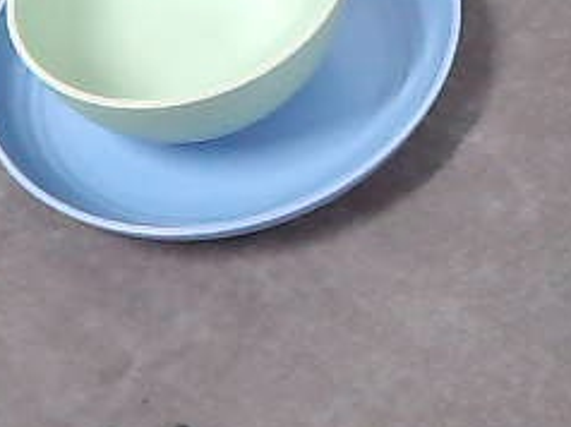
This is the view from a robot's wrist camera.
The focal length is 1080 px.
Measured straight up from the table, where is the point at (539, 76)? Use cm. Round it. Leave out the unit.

0

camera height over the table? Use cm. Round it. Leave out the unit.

34

